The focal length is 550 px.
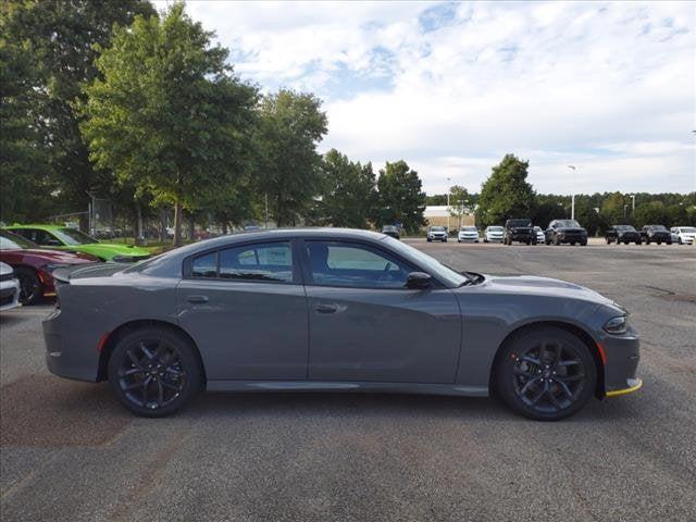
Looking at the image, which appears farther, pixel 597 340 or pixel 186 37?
pixel 186 37

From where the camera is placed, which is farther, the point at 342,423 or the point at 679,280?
the point at 679,280

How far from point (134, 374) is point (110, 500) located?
55.6 inches

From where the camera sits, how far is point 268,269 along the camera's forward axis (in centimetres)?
425

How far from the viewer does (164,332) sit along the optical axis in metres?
4.20

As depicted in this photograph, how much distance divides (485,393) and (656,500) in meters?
1.35

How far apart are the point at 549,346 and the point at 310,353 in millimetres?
1772

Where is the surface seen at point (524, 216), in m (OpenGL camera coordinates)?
(20.35, 5.07, -62.97)

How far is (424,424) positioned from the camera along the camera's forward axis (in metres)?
3.95

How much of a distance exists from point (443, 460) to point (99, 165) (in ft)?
78.0

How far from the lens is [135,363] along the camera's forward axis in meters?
4.21

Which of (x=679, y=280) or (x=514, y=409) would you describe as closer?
(x=514, y=409)

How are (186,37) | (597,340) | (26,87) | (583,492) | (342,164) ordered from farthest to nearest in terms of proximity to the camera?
(342,164) → (186,37) → (26,87) → (597,340) → (583,492)

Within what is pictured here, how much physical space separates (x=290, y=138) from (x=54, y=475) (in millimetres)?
43922

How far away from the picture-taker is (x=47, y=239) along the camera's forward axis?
487 inches

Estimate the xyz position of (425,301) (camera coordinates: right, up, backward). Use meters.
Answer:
(0.57, -0.30, -4.04)

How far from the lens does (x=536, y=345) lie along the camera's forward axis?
13.2 feet

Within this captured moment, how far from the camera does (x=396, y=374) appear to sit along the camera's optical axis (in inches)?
159

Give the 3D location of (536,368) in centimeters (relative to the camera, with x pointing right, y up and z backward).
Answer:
(139, -79, -404)

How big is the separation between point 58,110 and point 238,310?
29920 millimetres

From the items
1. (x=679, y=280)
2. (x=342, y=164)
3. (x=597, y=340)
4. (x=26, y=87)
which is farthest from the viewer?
(x=342, y=164)

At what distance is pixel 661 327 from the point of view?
7.45m

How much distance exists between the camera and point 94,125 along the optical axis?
21688 mm
